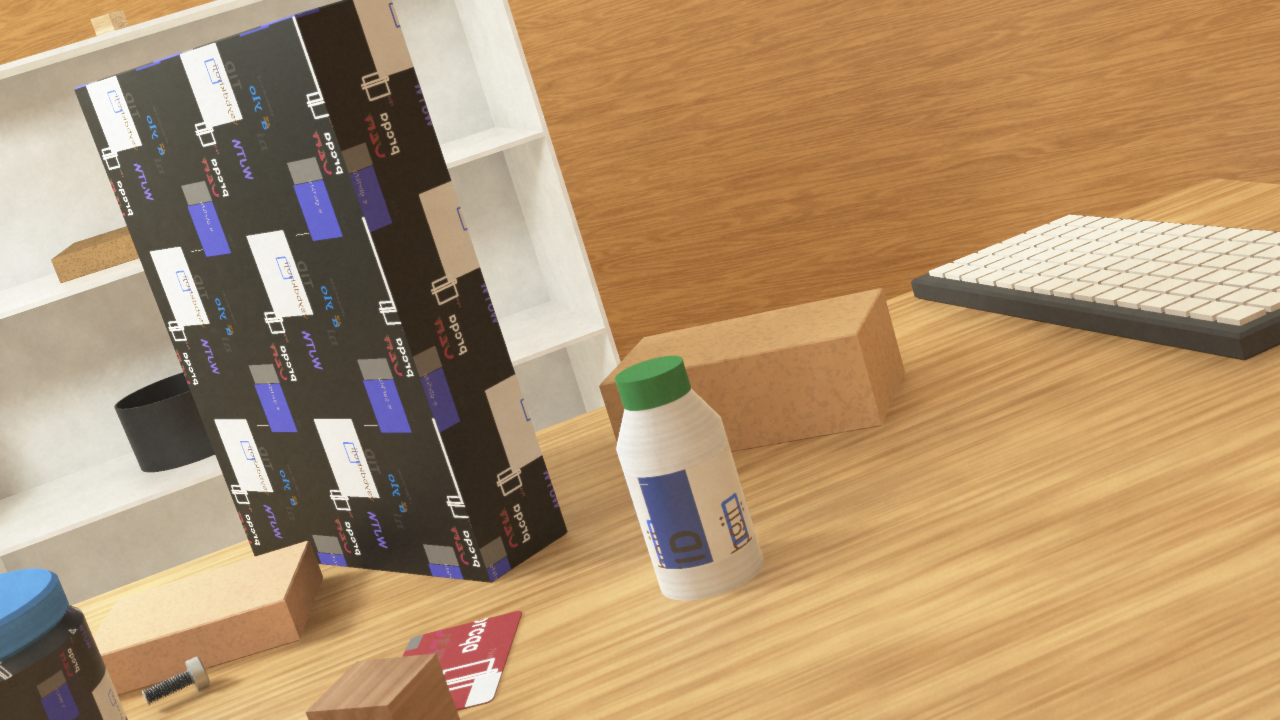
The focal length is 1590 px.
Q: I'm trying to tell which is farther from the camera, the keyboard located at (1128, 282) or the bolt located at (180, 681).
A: the keyboard
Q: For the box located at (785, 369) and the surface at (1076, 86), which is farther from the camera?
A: the surface at (1076, 86)
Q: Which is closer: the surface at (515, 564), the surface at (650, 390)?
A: the surface at (650, 390)
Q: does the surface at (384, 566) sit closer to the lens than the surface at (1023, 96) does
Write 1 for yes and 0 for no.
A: 1
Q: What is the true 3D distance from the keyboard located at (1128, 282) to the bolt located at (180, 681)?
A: about 53.4 centimetres
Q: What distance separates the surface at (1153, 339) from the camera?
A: about 81.1 centimetres
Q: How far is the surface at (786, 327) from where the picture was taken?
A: about 85.6 centimetres
